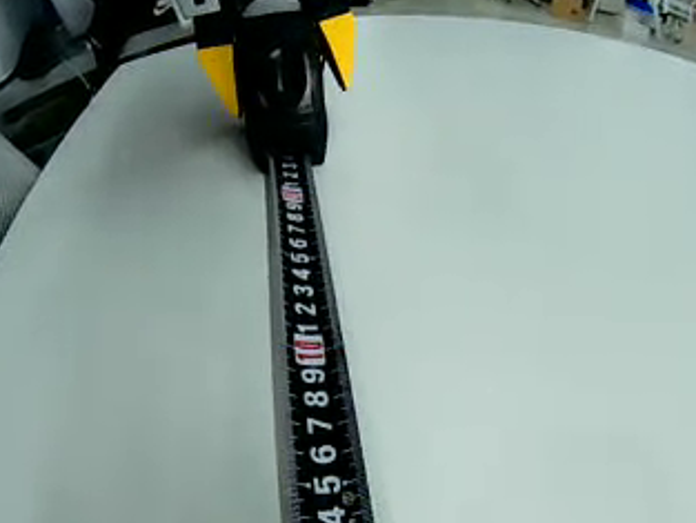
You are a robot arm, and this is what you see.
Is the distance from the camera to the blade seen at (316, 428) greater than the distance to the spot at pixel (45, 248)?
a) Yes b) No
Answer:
b
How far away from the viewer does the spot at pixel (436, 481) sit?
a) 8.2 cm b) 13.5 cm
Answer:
b
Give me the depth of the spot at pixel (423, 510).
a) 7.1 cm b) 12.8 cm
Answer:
b
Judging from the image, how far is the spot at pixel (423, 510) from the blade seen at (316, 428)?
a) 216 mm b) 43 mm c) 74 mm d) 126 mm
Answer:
b
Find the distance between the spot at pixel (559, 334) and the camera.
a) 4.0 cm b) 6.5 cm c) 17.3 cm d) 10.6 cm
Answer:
c
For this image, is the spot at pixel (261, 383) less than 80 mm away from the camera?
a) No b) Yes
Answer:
a
